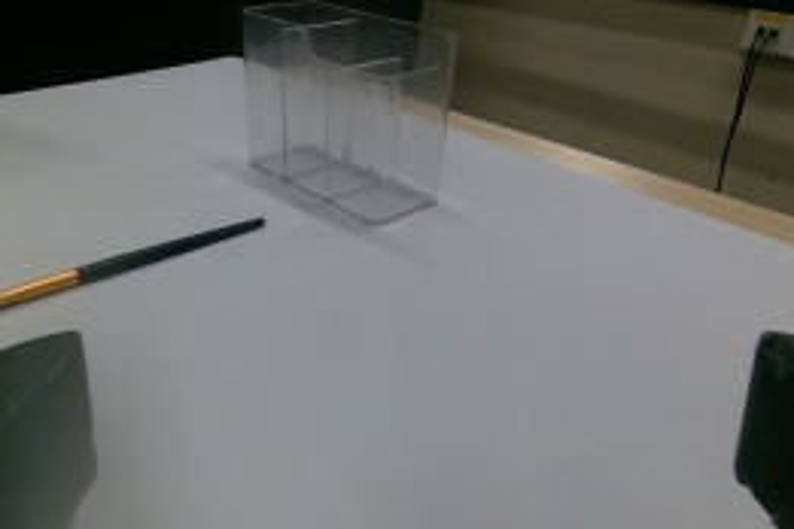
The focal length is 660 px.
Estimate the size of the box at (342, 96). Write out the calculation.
True span ≈ 11.9 cm
Edge pixels: (329, 203), (353, 13)
Span in pixels = √((353 - 329)² + (203 - 13)²) = 192 px
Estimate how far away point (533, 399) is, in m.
0.258
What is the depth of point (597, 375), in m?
0.273
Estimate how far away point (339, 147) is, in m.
0.377
